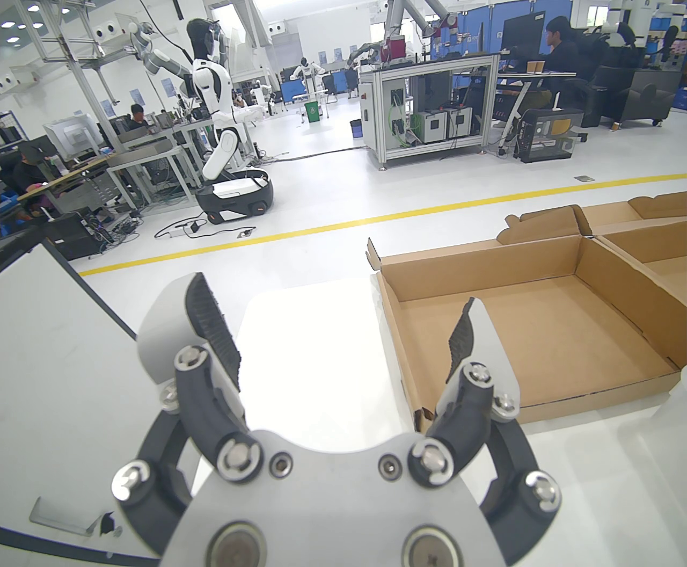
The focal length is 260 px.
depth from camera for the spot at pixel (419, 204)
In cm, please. Somewhere near 212.5 centimeters.
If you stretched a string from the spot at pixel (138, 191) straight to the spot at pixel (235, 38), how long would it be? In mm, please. It's about 3838 millimeters.
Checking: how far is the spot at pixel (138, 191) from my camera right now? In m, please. It's 3.397 meters away.
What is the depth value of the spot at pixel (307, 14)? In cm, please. 456.6 centimeters or so.
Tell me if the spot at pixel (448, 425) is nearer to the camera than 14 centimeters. Yes
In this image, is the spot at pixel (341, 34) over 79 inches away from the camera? Yes
